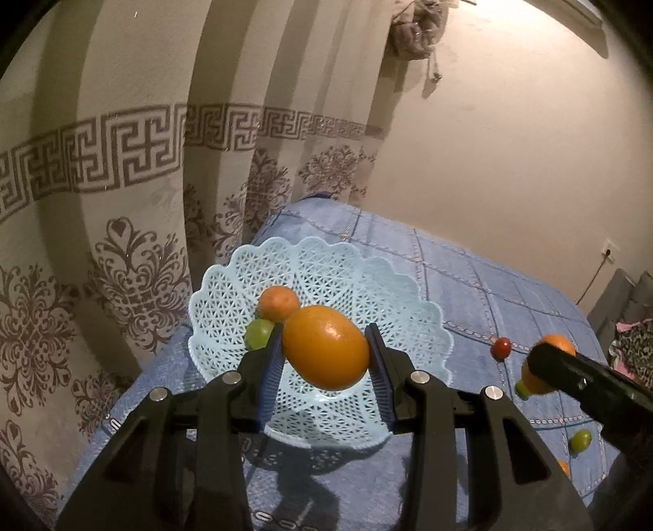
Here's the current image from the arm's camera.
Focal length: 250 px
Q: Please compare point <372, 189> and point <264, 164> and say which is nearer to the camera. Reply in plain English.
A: Comparing point <372, 189> and point <264, 164>, the smaller distance from the camera belongs to point <264, 164>.
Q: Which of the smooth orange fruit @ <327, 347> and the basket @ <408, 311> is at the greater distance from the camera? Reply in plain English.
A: Of the smooth orange fruit @ <327, 347> and the basket @ <408, 311>, the more distant from the viewpoint is the basket.
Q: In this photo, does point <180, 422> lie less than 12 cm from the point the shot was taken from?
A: yes
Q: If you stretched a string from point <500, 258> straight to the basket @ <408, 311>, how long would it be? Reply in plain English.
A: The real-world distance between point <500, 258> and the basket @ <408, 311> is approximately 112.6 cm.
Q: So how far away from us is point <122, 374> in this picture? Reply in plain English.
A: The z-distance from the camera to point <122, 374> is 20.6 cm.
